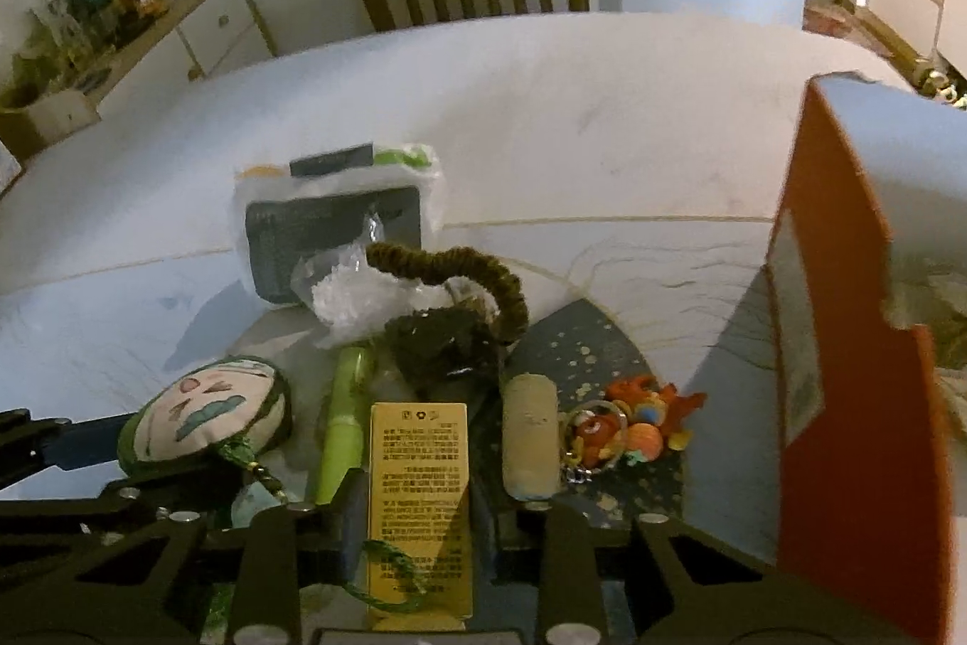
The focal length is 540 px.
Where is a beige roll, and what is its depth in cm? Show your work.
Location: (530, 436)
Opposite edges: (502, 437), (560, 437)
Apparent size = 560 - 502 = 58 px
Real size: about 2.2 cm
Distance from the camera = focal length * real size / apparent size = 540 * 2.2 / 58 = 20.5 cm
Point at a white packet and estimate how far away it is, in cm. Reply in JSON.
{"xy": [338, 214], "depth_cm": 25.1}
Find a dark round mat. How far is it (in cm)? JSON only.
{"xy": [594, 336], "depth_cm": 24.3}
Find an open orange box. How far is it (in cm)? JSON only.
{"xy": [850, 407], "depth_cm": 11.9}
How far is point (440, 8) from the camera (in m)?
0.91
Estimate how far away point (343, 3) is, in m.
1.02
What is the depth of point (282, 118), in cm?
44.9
